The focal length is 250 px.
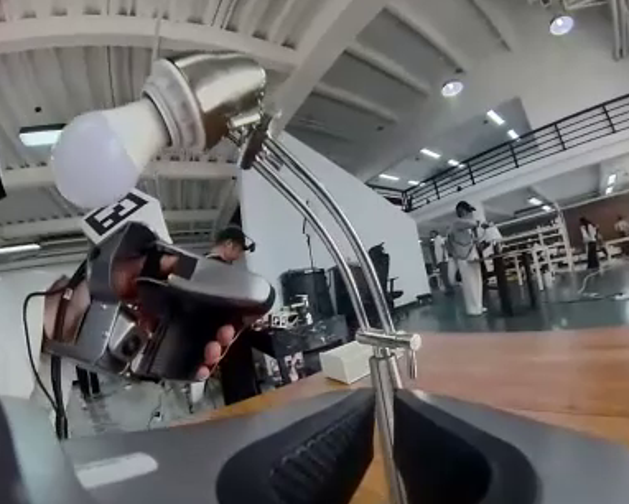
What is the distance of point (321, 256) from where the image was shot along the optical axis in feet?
12.504

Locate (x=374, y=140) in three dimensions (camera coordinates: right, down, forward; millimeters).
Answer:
(1995, -4024, 8404)

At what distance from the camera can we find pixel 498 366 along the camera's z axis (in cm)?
49.2

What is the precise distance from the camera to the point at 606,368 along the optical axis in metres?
0.256

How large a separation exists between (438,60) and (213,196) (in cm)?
643.2

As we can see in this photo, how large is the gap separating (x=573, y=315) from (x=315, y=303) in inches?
120.82

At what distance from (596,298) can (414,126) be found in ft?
24.167

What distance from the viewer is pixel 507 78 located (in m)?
4.537

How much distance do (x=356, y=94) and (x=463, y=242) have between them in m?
5.696

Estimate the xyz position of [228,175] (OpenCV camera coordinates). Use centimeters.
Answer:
(-120.1, -103.6, 344.4)

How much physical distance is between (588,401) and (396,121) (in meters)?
8.816

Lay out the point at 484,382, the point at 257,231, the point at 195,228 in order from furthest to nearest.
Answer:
the point at 195,228, the point at 257,231, the point at 484,382

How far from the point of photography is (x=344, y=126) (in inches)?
290.62

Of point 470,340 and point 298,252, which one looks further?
point 298,252

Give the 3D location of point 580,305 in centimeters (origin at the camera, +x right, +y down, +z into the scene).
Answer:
(294.5, 58.7, 174.6)

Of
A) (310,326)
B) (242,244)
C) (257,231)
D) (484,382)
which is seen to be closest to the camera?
(484,382)

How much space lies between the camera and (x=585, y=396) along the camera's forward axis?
23.2 cm

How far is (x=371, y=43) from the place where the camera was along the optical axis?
4.969 m

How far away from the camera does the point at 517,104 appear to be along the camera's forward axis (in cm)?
493.2

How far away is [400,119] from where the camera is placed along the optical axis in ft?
25.006

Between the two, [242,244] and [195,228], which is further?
[195,228]

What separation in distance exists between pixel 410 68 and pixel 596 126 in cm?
494.9

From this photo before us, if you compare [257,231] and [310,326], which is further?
[257,231]
